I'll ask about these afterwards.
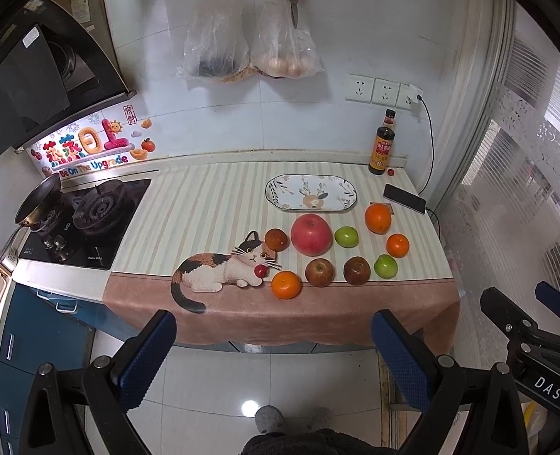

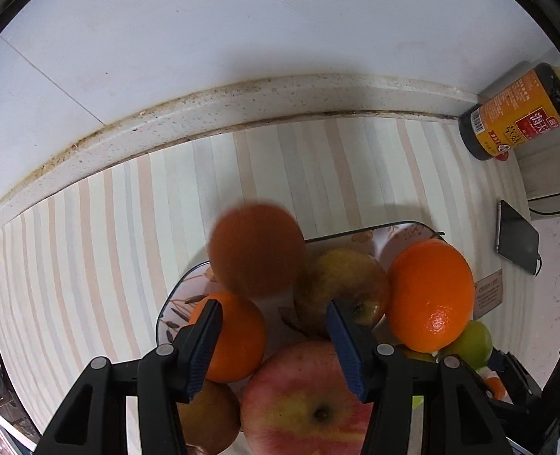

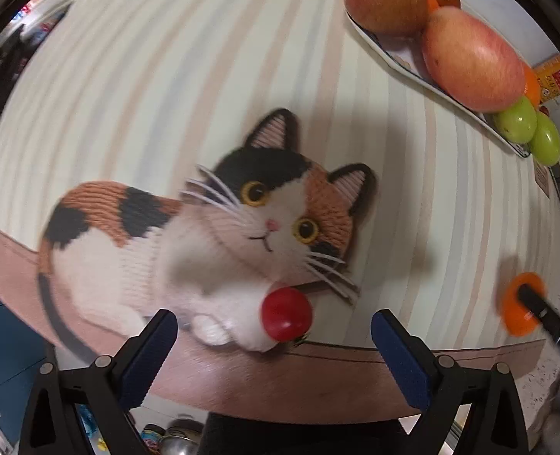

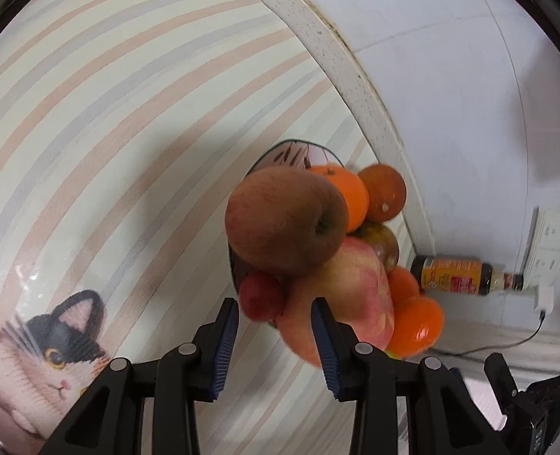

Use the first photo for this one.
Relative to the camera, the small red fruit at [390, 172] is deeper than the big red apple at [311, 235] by 24.8 centimeters.
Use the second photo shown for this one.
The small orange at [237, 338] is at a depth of 12.5 centimeters.
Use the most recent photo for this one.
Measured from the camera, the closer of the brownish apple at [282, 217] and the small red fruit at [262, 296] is the brownish apple.
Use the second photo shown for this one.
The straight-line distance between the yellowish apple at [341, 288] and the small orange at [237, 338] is 6.7 centimeters.
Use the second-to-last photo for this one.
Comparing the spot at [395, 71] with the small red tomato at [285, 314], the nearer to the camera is the small red tomato at [285, 314].
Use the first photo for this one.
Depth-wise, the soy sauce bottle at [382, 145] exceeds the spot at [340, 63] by 14.6 centimeters.
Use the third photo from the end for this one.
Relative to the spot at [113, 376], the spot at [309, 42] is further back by 7.0 centimeters.
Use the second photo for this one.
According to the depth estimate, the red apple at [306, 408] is 10.3 centimeters from the camera.
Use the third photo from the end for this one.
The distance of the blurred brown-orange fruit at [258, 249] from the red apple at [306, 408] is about 9.4 centimeters.
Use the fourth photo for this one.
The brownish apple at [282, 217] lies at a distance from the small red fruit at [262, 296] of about 5.4 centimeters.
